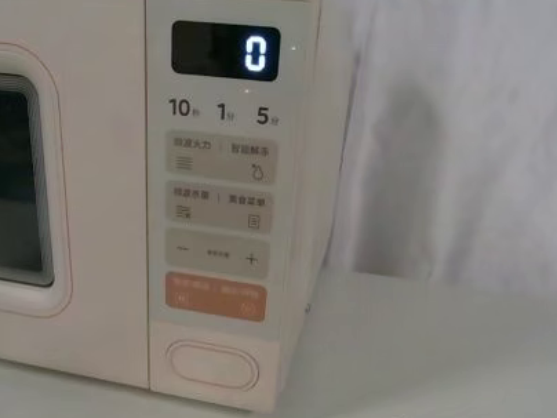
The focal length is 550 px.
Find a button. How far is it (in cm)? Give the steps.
Position in the image: (214, 366)
Opposite edges: (167, 355), (258, 373)
Apparent size = sqrt((258 - 167)^2 + (373 - 355)^2) = 93 px
Actual size: about 5.6 cm
Distance from the camera = focal length * actual size / apparent size = 550 * 5.6 / 93 = 33.1 cm
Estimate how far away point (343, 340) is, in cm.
44.1
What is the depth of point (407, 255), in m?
0.64
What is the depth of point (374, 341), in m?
0.44
